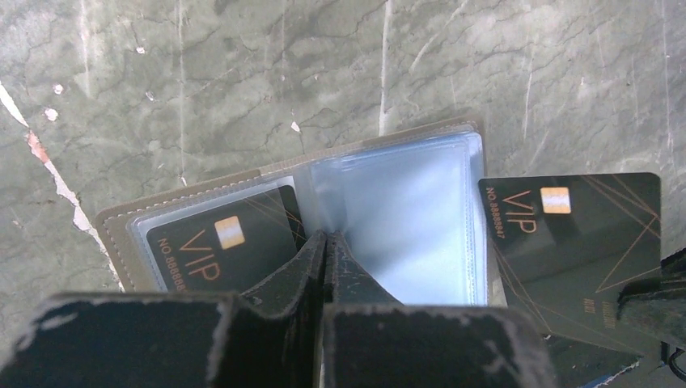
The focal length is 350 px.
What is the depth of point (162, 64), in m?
0.120
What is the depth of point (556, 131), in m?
0.177
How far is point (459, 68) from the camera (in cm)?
15.3
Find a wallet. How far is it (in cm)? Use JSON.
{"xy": [203, 238], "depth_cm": 12.7}
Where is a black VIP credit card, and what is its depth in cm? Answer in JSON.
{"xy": [222, 246], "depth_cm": 12.9}
